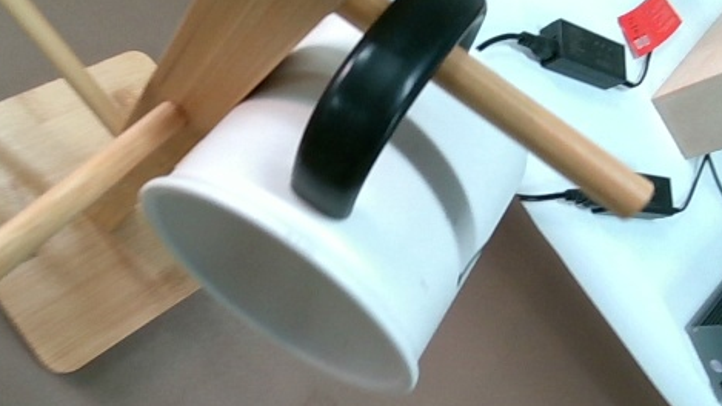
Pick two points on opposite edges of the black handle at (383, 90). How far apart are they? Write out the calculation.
Real size ≈ 1.6 cm
Edge pixels: (344, 62), (409, 109)
Size in pixels = √((409 − 344)² + (109 − 62)²) = 80 px
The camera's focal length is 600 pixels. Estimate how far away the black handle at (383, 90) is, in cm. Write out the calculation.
Distance = focal length × real size / size in pixels = 600 × 1.6 / 80 = 12.0 cm
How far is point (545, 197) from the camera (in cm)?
60.6
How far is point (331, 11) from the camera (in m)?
0.125
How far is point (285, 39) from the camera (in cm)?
13.9
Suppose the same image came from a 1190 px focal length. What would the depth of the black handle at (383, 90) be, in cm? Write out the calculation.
Distance = focal length × real size / size in pixels = 1190 × 1.6 / 80 = 23.8 cm
